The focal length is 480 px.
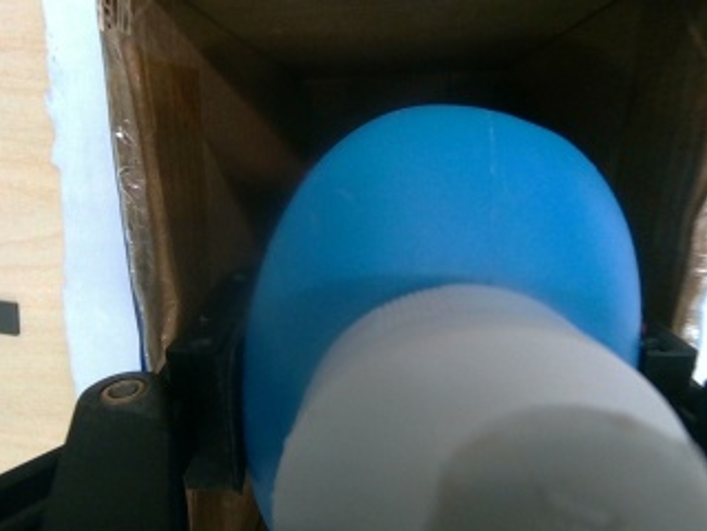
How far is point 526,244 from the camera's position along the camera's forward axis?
0.080 metres

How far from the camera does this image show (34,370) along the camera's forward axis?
0.303 metres

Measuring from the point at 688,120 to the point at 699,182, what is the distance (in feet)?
0.037

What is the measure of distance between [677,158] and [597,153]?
34mm

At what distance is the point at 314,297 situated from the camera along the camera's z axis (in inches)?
3.20

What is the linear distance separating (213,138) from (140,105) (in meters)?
0.031

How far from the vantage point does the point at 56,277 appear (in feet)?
0.940

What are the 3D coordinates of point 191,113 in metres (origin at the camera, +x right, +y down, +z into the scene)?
(-0.034, -0.032, 0.100)

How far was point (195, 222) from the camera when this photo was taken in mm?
102

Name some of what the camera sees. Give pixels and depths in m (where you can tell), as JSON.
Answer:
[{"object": "white cap", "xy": [491, 421]}, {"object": "open cardboard box", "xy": [188, 189], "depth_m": 0.099}, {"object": "blue bottle", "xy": [454, 233], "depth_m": 0.079}]

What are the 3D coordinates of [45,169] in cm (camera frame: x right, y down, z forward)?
(-17.4, -5.4, 27.1)

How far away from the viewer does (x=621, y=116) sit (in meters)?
0.104

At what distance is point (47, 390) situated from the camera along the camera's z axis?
1.003 feet

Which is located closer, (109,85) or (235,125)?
(109,85)

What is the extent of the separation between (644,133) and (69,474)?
11.1 centimetres

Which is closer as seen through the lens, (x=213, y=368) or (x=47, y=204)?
(x=213, y=368)

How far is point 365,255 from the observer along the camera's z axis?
0.079 metres

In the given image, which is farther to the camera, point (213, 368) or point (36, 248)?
point (36, 248)
